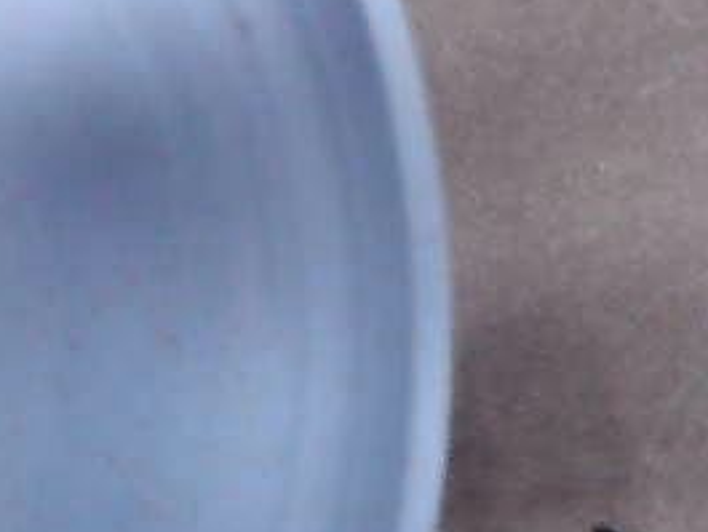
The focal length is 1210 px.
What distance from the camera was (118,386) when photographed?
0.147 metres

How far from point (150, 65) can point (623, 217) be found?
0.166 m

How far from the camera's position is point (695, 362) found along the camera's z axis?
28.4cm

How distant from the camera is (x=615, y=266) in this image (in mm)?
291

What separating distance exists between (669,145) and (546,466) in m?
0.081

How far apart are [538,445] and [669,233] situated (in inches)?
2.33

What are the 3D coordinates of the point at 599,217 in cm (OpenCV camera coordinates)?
(5.8, -1.1, 29.2)

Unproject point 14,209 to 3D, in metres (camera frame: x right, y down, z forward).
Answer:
(-0.042, -0.007, 0.149)

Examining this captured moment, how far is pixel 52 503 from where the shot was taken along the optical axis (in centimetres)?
14.4

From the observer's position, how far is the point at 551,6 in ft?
0.973

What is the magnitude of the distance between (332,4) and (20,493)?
11.3 centimetres

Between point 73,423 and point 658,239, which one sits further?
point 658,239

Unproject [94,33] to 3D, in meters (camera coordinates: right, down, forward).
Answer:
(-0.032, -0.029, 0.150)

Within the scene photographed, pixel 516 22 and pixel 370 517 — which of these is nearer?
pixel 370 517

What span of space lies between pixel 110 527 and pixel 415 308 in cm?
4.6

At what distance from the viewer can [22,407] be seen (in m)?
0.146

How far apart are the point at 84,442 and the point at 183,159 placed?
0.037 meters

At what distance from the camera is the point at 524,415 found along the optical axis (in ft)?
0.985

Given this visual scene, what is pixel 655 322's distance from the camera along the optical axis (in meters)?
0.287

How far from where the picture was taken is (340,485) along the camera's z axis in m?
0.143
